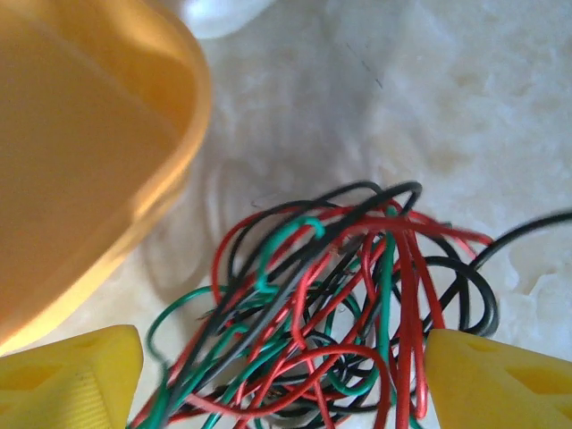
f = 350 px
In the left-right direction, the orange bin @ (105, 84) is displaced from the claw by 9.6 cm to the left.
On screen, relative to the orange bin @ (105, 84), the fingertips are lower.
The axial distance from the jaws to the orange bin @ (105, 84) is 13.2 cm.
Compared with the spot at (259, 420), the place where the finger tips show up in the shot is higher.
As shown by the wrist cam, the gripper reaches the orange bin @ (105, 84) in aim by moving up.
